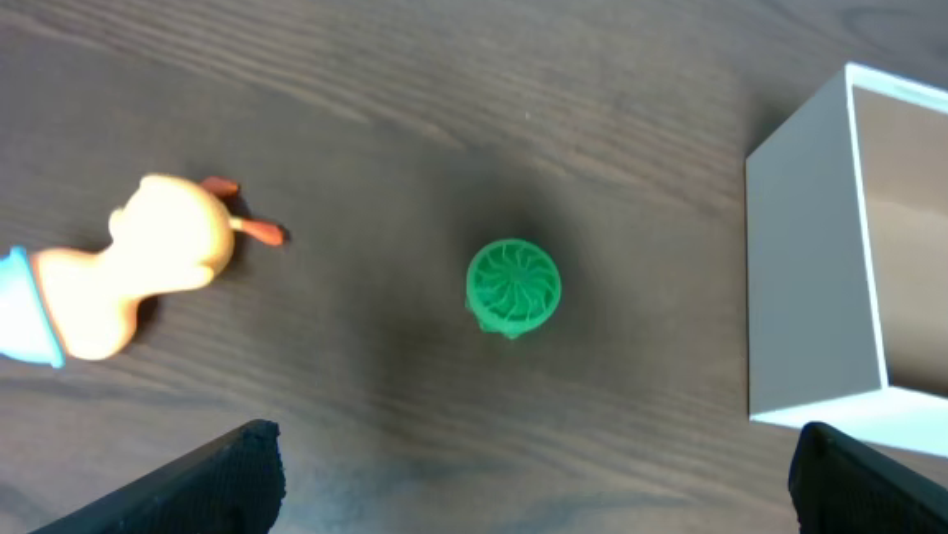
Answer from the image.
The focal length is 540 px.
How far forward is the green round toy near (513, 271), measured from the fingertips along where the gripper points? [millimeters]
Approximately 186 mm.
distance from fingertips to the yellow duck toy near (74, 291)? [millimeters]
Approximately 239 mm.
What is the distance between the camera and the box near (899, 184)? [millimeters]
Approximately 376 mm.
